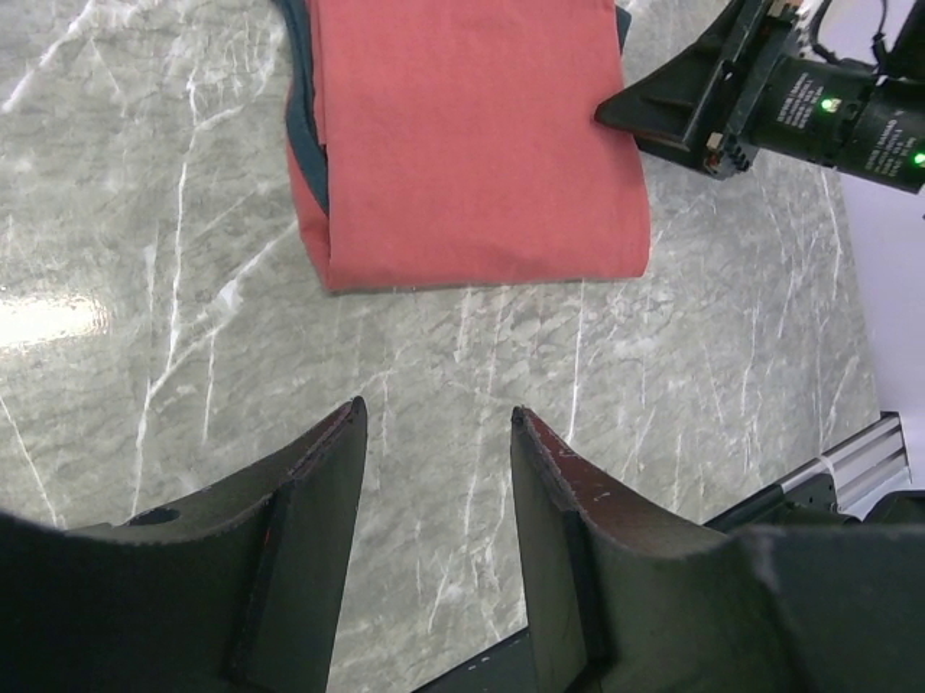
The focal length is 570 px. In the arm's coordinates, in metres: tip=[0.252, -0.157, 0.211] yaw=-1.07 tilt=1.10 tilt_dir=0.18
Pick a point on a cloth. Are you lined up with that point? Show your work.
Cloth: at (451, 159)
Spot straight below the gripper: (265, 417)
Error right in the picture ~ 0.098 m
Error up in the picture ~ 0.164 m
Picture right, in the arm's axes = (cos(yaw), sin(yaw)) = (cos(-1.07), sin(-1.07)) = (0.480, -0.877)
Picture up, in the arm's axes = (-sin(yaw), cos(yaw)) = (0.877, 0.480)
Move = error right * picture right + error up * picture up = 0.098 * (0.480, -0.877) + 0.164 * (0.877, 0.480) = (0.191, -0.007) m
Target = tip + move = (0.252, -0.157) + (0.191, -0.007) = (0.443, -0.164) m
Distance to move = sqrt(0.191**2 + (-0.007)**2) = 0.191 m
Lined up (within 0.02 m)? 0.191 >= 0.02, so no
